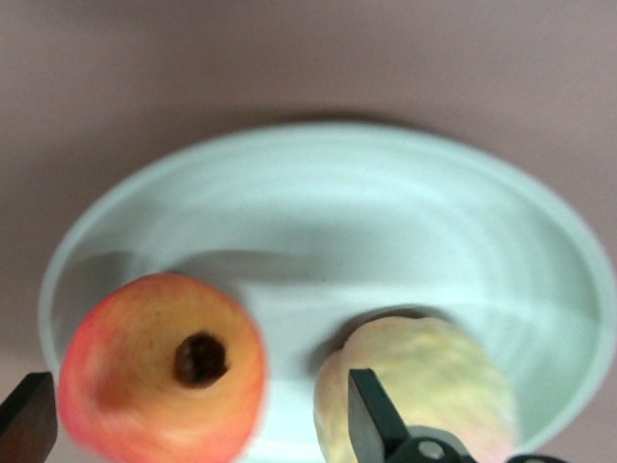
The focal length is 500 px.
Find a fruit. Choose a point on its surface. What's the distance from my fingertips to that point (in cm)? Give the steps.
Where the fingertips would meet: at (203, 382), depth ≈ 16.4 cm
Fruit: at (162, 380), depth ≈ 16.1 cm
Forward = object depth - fingertip depth = 16.1 - 16.4 = -0.3 cm
Right of the fingertips ≈ -1.3 cm
Down from the fingertips ≈ -0.2 cm
Total distance = √(forward² + right² + down²) = √((-0.3)² + (-1.3)² + (-0.2)²) = 1.3 cm
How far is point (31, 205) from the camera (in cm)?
21.1
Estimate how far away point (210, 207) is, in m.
0.196
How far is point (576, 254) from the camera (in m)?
0.182
